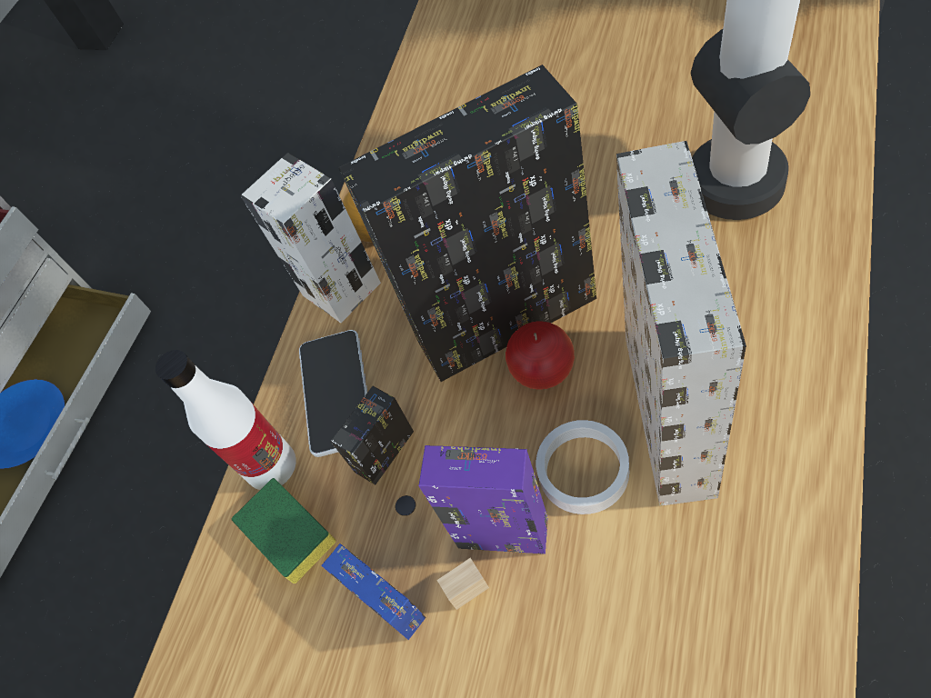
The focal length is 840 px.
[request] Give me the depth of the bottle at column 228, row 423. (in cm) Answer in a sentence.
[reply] The camera is 80.7 cm from the bottle at column 228, row 423.
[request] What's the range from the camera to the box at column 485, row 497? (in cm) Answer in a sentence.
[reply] I'd say 71.3 cm.
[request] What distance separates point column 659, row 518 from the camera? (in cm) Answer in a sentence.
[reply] It's about 83.1 cm away.
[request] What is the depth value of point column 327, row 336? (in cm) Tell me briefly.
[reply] 100.9 cm or so.
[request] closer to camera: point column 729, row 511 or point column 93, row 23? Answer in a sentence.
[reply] I'd say point column 729, row 511.
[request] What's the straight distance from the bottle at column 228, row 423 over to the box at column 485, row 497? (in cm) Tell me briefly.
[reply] 26.7 cm or so.
